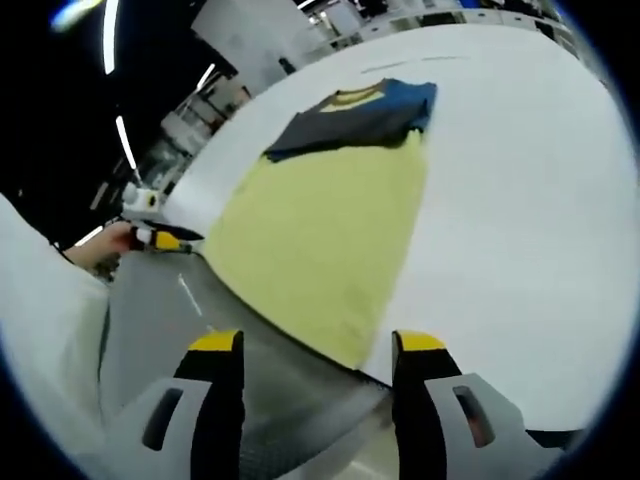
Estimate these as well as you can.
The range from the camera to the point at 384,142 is 229 millimeters.
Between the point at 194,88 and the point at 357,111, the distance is 5619 millimeters.
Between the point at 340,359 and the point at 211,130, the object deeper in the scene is the point at 211,130.
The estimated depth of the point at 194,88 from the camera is 3518 millimeters.
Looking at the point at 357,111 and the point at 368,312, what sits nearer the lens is the point at 368,312.
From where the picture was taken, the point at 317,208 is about 239 millimeters away.
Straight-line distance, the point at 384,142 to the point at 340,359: 235 millimeters.
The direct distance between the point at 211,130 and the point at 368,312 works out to 5911 millimeters.
